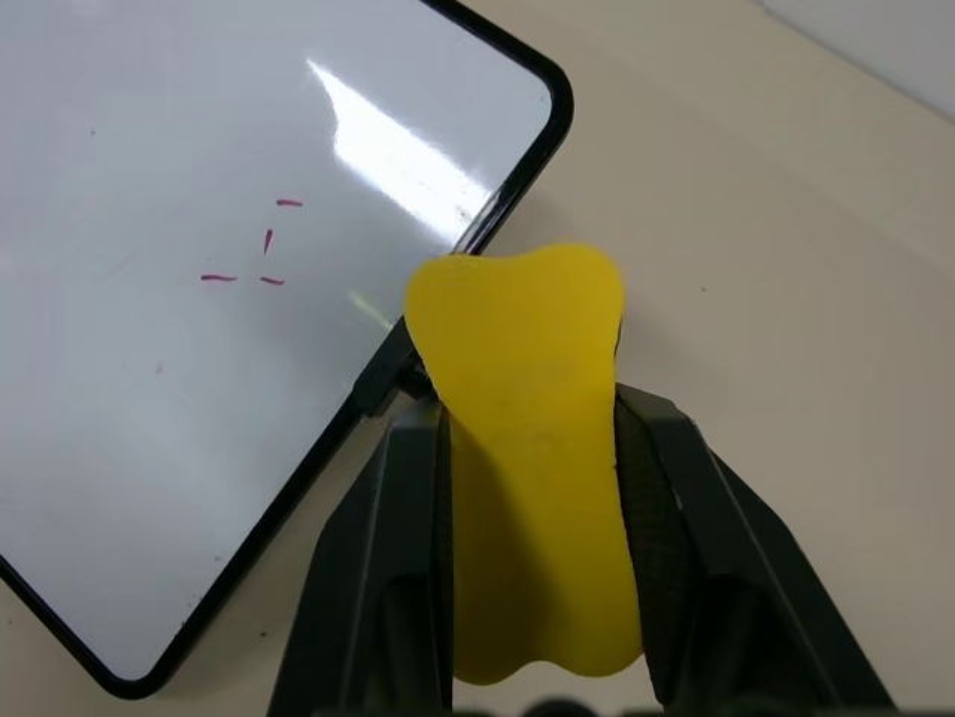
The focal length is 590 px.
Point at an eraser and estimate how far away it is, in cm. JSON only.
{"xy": [525, 435], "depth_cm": 8.9}
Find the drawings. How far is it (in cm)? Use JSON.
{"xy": [269, 238], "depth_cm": 15.9}
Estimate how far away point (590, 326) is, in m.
0.09
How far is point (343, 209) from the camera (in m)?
0.15
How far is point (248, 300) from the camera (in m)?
0.16
